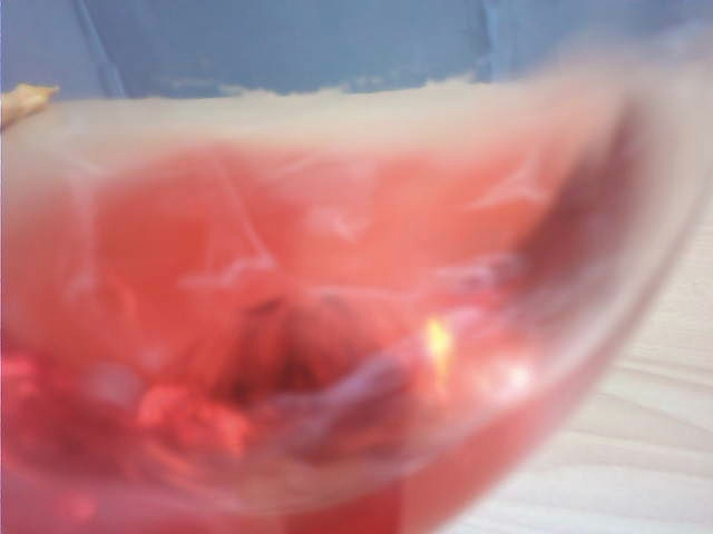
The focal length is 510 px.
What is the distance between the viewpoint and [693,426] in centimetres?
17.2

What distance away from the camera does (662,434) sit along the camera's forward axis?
0.564 feet

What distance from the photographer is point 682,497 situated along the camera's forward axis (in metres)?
0.15

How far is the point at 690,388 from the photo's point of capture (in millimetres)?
185

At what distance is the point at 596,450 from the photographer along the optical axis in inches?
6.75

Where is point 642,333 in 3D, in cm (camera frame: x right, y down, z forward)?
(11.6, 2.8, 21.2)

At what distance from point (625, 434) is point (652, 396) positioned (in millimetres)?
21

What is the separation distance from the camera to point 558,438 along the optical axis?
0.18m

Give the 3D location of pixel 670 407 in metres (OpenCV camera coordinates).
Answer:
(0.109, 0.050, 0.180)

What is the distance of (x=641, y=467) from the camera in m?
0.16

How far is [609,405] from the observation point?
0.18 m

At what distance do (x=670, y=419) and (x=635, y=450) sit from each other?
0.02 metres

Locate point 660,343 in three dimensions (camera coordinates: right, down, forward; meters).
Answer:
(0.120, 0.031, 0.205)

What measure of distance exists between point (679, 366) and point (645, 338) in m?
0.02

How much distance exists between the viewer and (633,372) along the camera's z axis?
0.642 feet
